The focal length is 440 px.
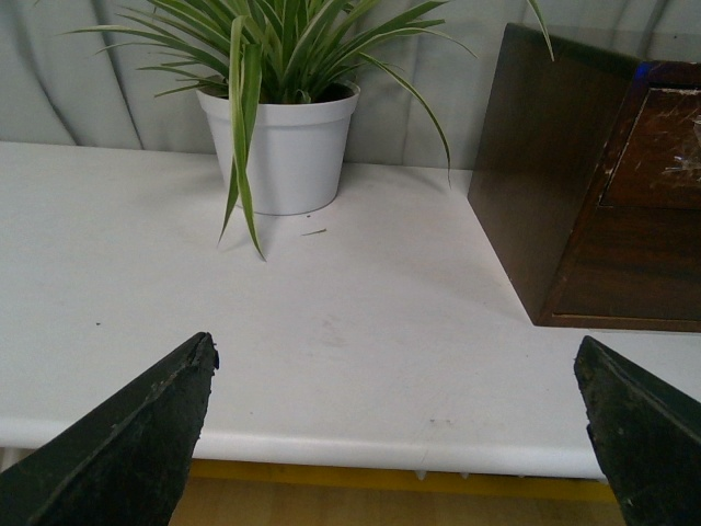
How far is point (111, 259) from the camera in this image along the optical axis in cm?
44.2

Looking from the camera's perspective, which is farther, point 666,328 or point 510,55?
point 510,55

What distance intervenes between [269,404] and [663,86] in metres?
0.328

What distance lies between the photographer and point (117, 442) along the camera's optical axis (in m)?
0.066

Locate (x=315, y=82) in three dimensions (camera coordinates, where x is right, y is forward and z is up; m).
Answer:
(-0.040, 0.503, 0.215)

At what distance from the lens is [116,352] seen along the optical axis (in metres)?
0.338

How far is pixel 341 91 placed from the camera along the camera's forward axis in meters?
0.551

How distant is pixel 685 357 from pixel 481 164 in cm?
30.4

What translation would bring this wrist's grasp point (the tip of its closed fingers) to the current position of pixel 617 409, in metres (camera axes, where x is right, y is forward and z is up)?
(0.041, -0.018, -0.009)

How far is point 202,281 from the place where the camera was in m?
0.416

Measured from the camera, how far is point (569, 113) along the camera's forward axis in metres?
0.343

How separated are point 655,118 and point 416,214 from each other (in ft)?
0.970

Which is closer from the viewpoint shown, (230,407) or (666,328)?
(230,407)

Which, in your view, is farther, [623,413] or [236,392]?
[236,392]

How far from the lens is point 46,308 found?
37.6 centimetres

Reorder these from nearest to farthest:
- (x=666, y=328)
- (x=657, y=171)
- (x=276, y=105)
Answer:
(x=657, y=171)
(x=666, y=328)
(x=276, y=105)

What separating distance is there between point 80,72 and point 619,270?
2.320 ft

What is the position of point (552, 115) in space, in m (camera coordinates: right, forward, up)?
(0.172, 0.368, 0.130)

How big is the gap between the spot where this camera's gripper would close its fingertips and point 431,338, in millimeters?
271

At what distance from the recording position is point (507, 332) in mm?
373

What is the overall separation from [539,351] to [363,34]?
372 millimetres

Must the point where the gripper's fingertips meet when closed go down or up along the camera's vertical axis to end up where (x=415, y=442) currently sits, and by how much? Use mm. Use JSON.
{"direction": "down", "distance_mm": 93}

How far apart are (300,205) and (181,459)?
461 millimetres

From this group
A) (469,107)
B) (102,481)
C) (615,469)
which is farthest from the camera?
(469,107)

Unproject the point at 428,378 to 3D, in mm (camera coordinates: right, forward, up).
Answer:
(59, 327, -82)

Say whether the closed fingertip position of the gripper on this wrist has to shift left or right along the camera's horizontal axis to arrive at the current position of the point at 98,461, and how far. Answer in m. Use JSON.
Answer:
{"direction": "left", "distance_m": 0.046}

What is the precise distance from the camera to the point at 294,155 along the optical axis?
48.3 centimetres
